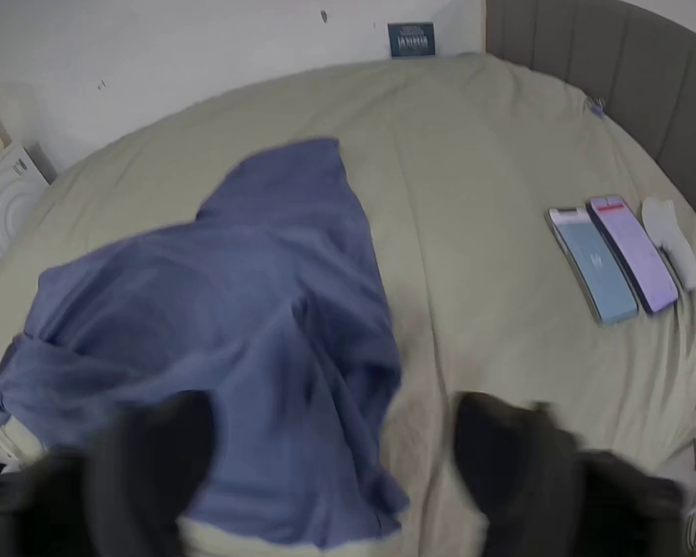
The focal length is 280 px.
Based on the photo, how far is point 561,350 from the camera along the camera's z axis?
19.1cm

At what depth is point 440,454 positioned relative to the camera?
0.168 metres

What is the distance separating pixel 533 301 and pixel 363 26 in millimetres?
1065

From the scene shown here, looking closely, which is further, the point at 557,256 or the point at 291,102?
the point at 291,102

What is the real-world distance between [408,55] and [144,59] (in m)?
1.045

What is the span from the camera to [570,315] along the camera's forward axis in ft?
0.675

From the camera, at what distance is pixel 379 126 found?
411 mm

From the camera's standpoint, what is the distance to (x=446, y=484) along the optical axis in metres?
0.154

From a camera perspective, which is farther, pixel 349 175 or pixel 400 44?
pixel 400 44

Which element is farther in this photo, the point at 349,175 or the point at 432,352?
the point at 349,175

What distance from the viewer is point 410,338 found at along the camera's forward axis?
22.0cm

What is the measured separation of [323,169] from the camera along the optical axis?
1.117 feet

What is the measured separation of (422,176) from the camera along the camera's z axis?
0.327m

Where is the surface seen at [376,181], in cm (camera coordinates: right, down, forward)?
(3.6, -12.0, 33.2)

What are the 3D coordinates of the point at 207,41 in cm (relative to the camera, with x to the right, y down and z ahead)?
(-50.5, -87.0, 69.3)

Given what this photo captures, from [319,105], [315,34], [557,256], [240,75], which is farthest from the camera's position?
[240,75]

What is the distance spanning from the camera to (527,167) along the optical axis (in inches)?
12.42

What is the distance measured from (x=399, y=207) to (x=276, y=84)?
0.700 meters

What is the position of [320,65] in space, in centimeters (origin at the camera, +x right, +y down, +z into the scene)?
(-9.5, -79.1, 84.4)

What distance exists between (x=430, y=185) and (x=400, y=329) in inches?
7.34

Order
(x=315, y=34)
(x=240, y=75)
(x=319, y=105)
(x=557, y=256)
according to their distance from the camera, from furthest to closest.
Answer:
(x=240, y=75) > (x=315, y=34) > (x=319, y=105) > (x=557, y=256)

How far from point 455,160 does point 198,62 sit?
41.24 inches

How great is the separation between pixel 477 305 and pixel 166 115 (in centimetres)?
129.9
